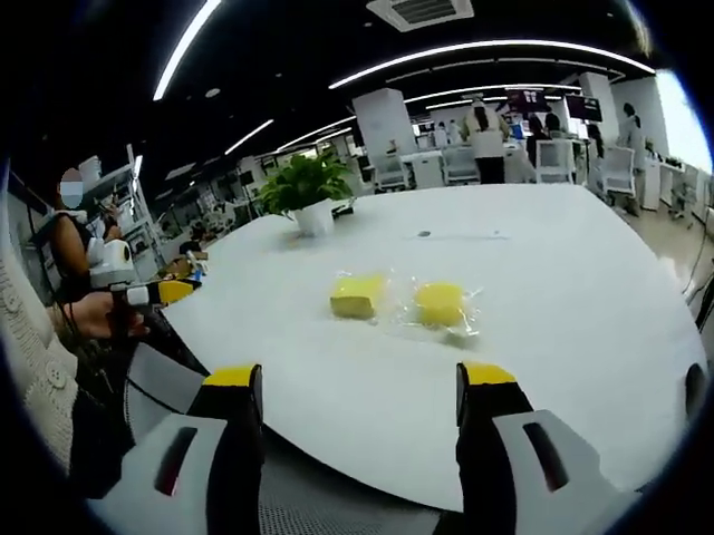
depth order the surface at (231, 254) vs the surface at (402, 190) - farther: the surface at (402, 190)
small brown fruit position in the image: no small brown fruit visible
